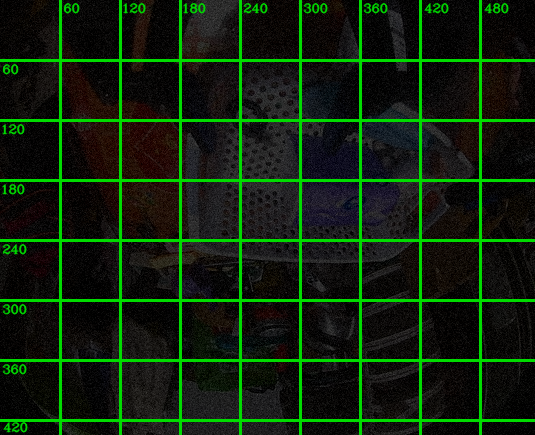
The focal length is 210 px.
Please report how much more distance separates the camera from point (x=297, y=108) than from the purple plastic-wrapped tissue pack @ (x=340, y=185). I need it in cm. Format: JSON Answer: {"estimate_cm": 3.1}
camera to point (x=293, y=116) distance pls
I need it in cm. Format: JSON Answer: {"estimate_cm": 22.5}
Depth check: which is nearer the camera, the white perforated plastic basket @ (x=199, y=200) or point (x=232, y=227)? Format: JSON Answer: {"estimate": "white perforated plastic basket @ (x=199, y=200)"}
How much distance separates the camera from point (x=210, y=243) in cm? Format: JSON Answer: {"estimate_cm": 22.2}
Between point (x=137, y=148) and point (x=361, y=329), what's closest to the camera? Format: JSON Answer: {"estimate": "point (x=137, y=148)"}
